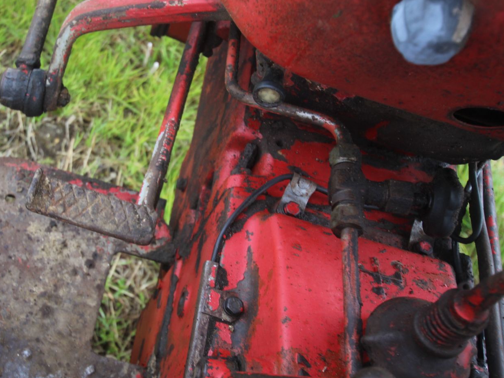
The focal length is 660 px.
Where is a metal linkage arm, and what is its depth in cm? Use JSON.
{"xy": [105, 17], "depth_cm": 82.0}
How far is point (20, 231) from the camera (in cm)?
92.3
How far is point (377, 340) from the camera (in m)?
0.562
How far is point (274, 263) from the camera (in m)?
0.644
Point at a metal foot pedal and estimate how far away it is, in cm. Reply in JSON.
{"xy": [90, 207], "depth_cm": 77.2}
